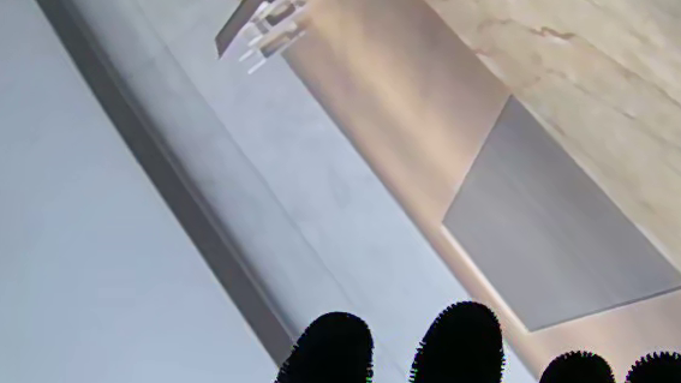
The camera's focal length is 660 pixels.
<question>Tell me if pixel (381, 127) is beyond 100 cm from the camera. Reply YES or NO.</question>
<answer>NO</answer>
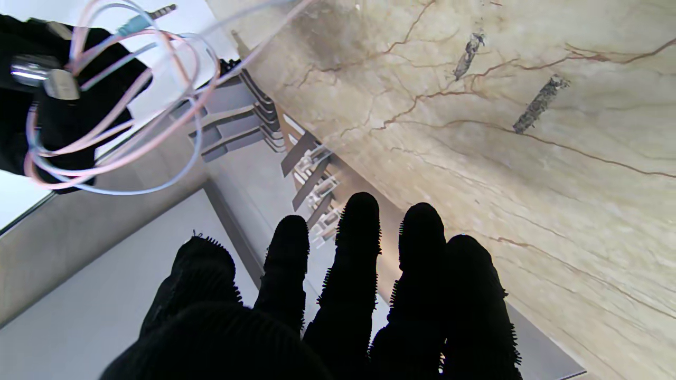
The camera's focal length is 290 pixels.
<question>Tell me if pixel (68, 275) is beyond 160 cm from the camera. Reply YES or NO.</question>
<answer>NO</answer>
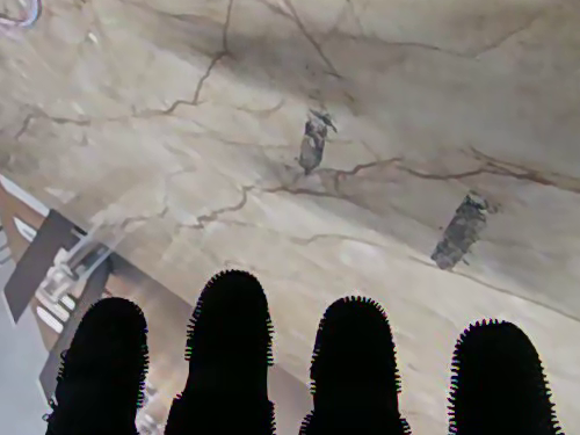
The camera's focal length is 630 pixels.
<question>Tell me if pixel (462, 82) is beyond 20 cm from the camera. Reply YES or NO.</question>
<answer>NO</answer>
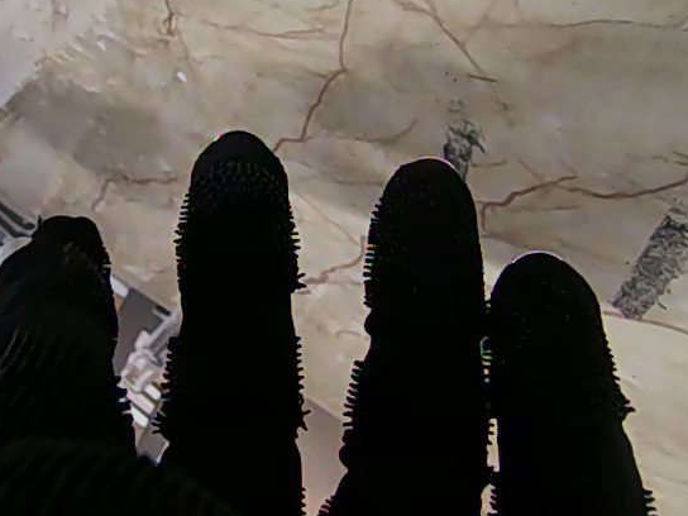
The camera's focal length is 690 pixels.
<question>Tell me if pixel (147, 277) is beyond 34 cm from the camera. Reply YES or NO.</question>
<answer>YES</answer>
